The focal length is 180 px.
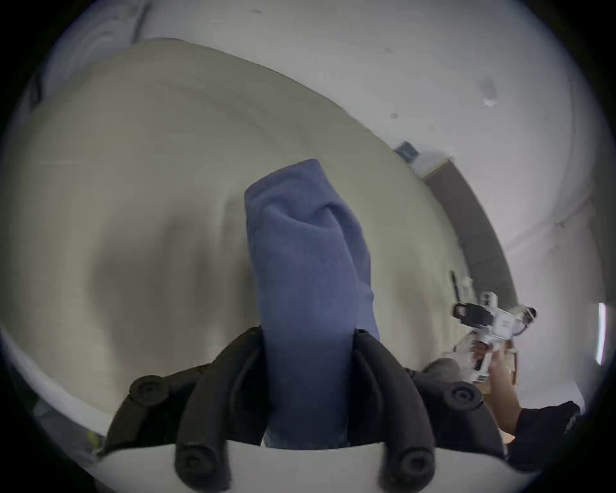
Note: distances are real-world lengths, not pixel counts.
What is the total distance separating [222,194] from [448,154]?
1.681 meters

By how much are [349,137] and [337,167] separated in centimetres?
29.9

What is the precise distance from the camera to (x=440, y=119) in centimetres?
83.3

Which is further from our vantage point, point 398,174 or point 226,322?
point 398,174

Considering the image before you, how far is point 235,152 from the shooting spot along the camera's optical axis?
0.239 meters

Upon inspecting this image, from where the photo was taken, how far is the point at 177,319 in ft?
0.418

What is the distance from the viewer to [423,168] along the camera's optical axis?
1238 millimetres

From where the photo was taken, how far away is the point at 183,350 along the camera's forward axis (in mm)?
119

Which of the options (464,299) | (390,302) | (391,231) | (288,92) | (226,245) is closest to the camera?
(226,245)

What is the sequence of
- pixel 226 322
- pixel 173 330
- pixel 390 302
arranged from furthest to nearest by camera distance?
pixel 390 302, pixel 226 322, pixel 173 330

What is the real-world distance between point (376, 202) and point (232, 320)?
41.4 cm

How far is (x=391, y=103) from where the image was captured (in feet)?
2.634

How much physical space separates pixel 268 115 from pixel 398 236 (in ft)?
1.408

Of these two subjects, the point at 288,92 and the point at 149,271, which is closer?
the point at 149,271

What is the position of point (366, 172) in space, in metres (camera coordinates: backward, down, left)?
(-0.497, -0.224, -0.174)

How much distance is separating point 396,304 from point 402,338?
0.222 ft

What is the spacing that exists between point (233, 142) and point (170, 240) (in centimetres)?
18.5

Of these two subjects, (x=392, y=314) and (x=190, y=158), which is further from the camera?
(x=392, y=314)

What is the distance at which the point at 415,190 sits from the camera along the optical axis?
82.3 cm

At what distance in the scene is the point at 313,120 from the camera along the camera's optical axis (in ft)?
1.553

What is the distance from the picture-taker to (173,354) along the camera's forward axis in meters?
0.112

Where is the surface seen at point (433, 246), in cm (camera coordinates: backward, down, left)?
(-61.2, -0.1, -49.5)

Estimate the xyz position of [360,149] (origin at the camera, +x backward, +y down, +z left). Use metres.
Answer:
(-0.584, -0.356, -0.188)
